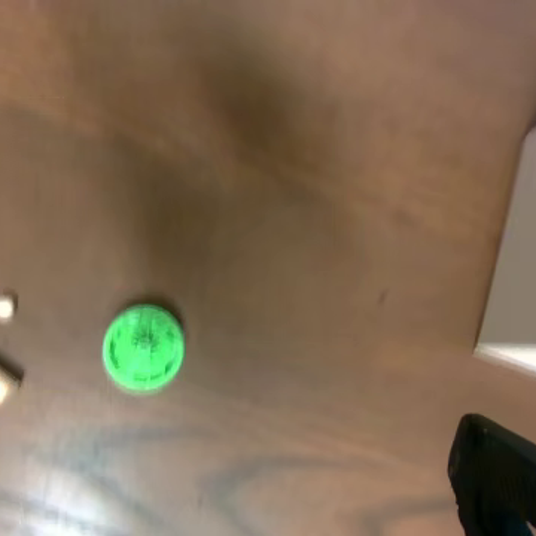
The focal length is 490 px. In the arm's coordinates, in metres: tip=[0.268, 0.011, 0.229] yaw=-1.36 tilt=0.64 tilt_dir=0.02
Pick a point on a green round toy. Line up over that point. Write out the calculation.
Green round toy: pixel (142, 352)
Spot straight below the gripper: (161, 380)
Gap right in the picture ≈ -0.013 m
Gap up in the picture ≈ 0.018 m
Picture right, in the arm's axes = (cos(yaw), sin(yaw)) = (cos(-1.36), sin(-1.36)) = (0.209, -0.978)
Picture up, in the arm's axes = (-sin(yaw), cos(yaw)) = (0.978, 0.209)
Move = gap right × picture right + gap up × picture up = -0.013 × (0.209, -0.978) + 0.018 × (0.978, 0.209) = (0.015, 0.016) m
Goal = tip + move = (0.268, 0.011) + (0.015, 0.016) = (0.283, 0.027) m
Distance to move = √(0.015² + 0.016²) = 0.022 m
Lined up before the move (within 0.02 m)? 0.022 ≥ 0.02, so no
